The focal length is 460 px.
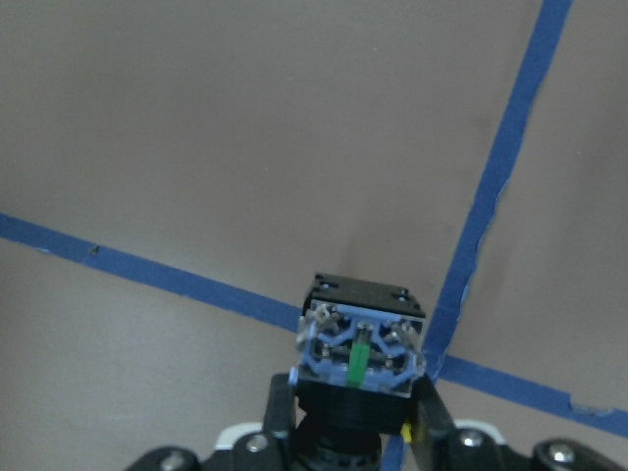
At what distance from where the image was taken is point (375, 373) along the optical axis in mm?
131

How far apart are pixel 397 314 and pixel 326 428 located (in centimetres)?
4.0

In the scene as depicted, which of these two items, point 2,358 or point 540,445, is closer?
point 540,445

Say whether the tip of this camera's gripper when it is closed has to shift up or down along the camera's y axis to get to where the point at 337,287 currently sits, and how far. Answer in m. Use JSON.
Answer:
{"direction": "up", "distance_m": 0.042}

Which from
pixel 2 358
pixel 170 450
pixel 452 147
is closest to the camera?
pixel 170 450

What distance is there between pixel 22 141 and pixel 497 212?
18.7 cm

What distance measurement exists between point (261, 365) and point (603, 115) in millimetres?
156

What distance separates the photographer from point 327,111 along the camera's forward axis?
0.169 meters

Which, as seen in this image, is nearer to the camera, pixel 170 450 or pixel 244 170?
pixel 170 450

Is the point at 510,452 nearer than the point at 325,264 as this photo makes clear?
Yes

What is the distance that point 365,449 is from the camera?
0.134 m

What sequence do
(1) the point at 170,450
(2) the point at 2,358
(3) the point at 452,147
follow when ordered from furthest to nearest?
1. (2) the point at 2,358
2. (3) the point at 452,147
3. (1) the point at 170,450

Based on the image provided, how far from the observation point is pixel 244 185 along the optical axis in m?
0.174

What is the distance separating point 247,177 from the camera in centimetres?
17.4

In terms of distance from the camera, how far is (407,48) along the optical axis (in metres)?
0.164

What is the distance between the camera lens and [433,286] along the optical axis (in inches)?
6.73

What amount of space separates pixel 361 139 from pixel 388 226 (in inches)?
1.32

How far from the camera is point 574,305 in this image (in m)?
0.167

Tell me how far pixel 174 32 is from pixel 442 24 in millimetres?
99

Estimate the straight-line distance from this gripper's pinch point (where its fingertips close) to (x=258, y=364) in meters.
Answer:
0.040

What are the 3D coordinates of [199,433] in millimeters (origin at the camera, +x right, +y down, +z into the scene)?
(-47, 80, 185)

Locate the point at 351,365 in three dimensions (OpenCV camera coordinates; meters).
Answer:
(0.010, 0.037, 0.131)

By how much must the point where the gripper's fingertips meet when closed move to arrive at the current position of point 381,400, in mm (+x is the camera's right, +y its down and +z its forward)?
(7, -10, -29)

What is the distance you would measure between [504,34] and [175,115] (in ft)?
0.407

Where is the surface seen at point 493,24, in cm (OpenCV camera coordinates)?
(6.3, -7.6, 16.1)

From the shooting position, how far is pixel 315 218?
0.173 m

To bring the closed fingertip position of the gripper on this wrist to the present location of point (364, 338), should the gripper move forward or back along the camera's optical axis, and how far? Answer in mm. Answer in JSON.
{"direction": "back", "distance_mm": 29}
